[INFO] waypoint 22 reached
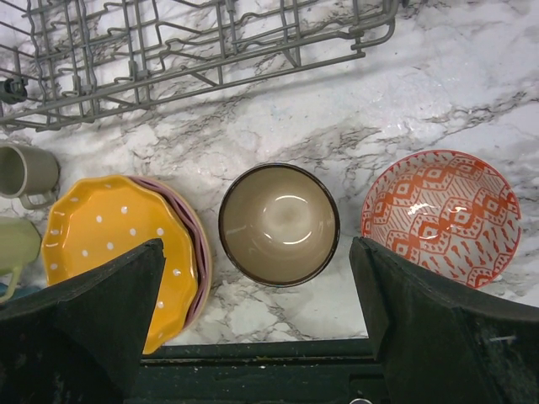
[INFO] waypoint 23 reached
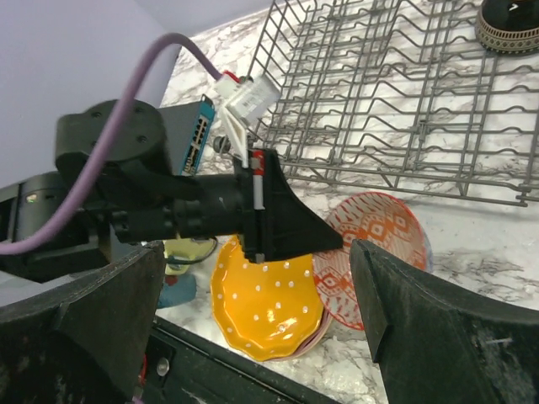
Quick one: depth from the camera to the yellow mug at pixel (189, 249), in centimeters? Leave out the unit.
57.5
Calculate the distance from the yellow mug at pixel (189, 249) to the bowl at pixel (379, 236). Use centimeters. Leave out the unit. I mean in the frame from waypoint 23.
36.0
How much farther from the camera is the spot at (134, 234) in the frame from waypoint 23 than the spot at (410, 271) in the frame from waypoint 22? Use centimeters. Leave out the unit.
16.7
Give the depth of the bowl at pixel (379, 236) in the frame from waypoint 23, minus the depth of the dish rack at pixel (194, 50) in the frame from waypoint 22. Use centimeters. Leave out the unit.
-5.2
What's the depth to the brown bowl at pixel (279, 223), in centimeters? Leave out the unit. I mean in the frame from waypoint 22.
35.7
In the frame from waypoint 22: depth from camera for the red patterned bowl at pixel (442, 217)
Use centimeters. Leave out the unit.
30.3
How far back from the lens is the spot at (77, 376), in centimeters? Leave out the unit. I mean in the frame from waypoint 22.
8.5
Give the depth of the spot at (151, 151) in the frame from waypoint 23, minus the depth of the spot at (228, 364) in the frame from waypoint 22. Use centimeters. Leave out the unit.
-18.9
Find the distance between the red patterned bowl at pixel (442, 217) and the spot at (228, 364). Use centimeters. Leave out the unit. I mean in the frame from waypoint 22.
29.2
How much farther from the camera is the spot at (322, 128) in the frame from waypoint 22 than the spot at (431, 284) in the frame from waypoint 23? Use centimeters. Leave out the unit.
24.6
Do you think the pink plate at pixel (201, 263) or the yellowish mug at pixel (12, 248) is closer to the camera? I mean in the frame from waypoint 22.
pink plate
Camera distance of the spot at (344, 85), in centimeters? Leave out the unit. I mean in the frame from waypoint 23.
56.6
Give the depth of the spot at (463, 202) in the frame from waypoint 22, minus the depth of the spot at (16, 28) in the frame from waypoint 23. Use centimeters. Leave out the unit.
-38.5
